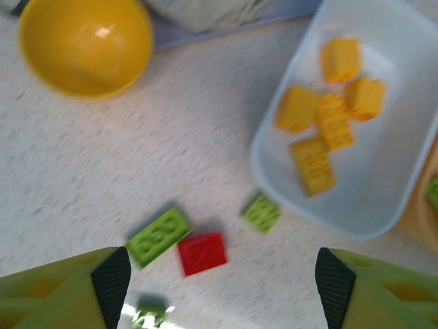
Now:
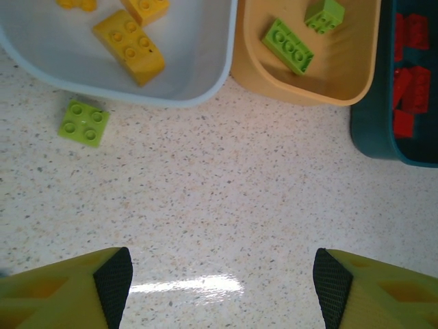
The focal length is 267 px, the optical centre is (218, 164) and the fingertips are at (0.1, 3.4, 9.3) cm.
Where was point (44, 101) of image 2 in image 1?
[238, 187]
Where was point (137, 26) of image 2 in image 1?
[325, 155]
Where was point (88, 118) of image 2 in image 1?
[267, 214]
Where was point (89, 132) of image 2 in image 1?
[264, 224]
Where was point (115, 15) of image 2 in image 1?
[310, 143]
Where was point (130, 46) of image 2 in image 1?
[316, 169]
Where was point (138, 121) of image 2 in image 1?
[295, 223]
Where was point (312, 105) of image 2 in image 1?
out of view
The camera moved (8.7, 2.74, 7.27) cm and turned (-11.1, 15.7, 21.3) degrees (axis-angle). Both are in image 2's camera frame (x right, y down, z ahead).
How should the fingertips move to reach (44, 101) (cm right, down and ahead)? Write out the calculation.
Same point in image 1: (238, 187)
Lens distortion: small
Corrected for the turn = (238, 187) rotated by (11.1, -15.7, -21.3) degrees = (163, 141)
Parallax in x = 163 - 44 = 119 px
Pixels from centre = 163 - 218 = -55 px
Depth = (focal length * move right - pixels from centre * move ahead) / parallax = (267 * 8.7 - (-55) * 7.27) / 119 = (2322.9 - (-399.85)) / 119 = 2722.75 / 119 = 22.9 cm
Right of the camera: about -15.1 cm
Down from the camera: about -5.4 cm
From the fingertips = (right, down, depth) - fingertips = (-15.1, -5.4, 22.9) - (0.1, 3.4, 9.3) = (-15.2, -8.8, 13.6) cm
Would the fingertips close on that exact spot? no
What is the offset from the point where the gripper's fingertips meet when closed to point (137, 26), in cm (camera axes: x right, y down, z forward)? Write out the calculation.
Same point in image 1: (325, 155)
Lens distortion: small
Corrected for the turn = (325, 155) rotated by (11.1, -15.7, -21.3) degrees = (231, 81)
Parallax in x = 231 - 137 = 94 px
Pixels from centre = 231 - 218 = 13 px
Depth = (focal length * move right - pixels from centre * move ahead) / parallax = (267 * 8.7 - 13 * 7.27) / 94 = (2322.9 - 94.51) / 94 = 2228.39 / 94 = 23.7 cm
Right of the camera = (x - centre x) * depth / focal length = (137 - 218) * 23.7 / 267 = -7.2 cm
Down from the camera = (y - centre y) * depth / focal length = (26 - 164) * 23.7 / 267 = -12.2 cm
From the fingertips = (right, down, depth) - fingertips = (-7.2, -12.2, 23.7) - (0.1, 3.4, 9.3) = (-7.3, -15.6, 14.4) cm
Would the fingertips close on that exact spot? no
